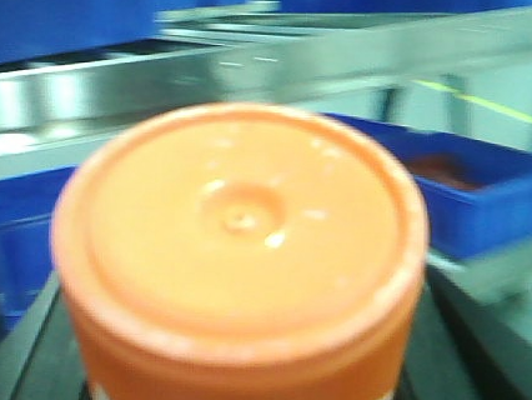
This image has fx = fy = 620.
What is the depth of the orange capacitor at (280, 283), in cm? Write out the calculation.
True size: about 4.4 cm
Edge pixels: (60, 283), (422, 283)
Size in pixels = 422 - 60 = 362 px
Depth = focal length * true size / size in pixels = 620 * 4.4 / 362 = 7.5 cm
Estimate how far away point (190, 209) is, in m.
0.082
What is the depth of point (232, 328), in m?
0.070
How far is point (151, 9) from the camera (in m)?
1.206
